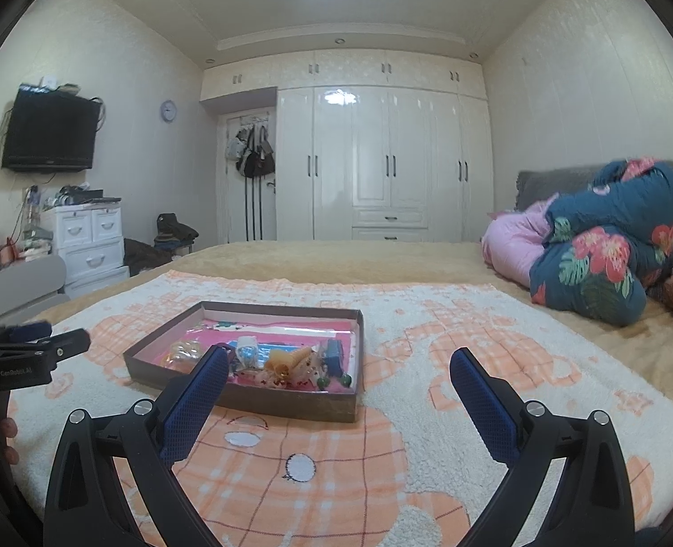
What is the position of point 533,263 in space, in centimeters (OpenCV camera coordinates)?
(55.2, -2.8, 62.5)

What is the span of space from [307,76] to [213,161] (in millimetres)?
1615

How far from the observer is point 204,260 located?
111.1 cm

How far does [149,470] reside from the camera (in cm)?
3.9

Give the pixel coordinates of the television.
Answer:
(49, 130)

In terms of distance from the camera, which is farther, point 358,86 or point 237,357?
point 358,86

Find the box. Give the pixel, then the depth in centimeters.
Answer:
[297, 405], 24.5 centimeters

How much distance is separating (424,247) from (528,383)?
54.28 inches

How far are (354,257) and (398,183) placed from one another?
5.839ft

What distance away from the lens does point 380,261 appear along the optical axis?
1.107m

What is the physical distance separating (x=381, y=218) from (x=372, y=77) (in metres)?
1.587

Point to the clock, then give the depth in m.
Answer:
[168, 110], 2.008 m

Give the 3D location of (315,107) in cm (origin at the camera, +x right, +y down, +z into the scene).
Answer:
(-22.8, -174.9, 251.7)

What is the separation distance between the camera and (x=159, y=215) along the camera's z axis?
7.075 ft

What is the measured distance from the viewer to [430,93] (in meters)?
2.388

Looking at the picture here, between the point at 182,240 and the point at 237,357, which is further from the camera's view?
the point at 182,240

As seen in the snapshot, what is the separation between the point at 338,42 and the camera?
219.1cm

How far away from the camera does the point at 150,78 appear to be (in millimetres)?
1576

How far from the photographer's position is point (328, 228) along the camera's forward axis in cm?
279.7

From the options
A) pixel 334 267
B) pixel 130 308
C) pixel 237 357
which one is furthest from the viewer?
pixel 334 267
